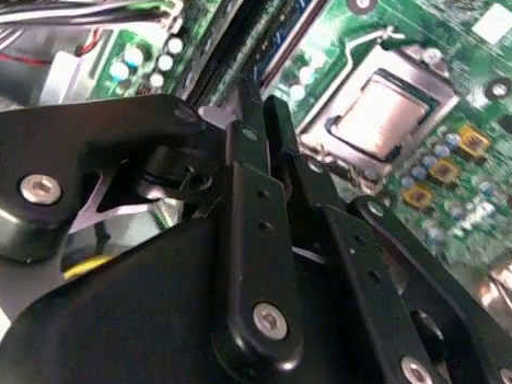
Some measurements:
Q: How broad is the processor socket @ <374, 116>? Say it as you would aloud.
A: fifty-nine millimetres
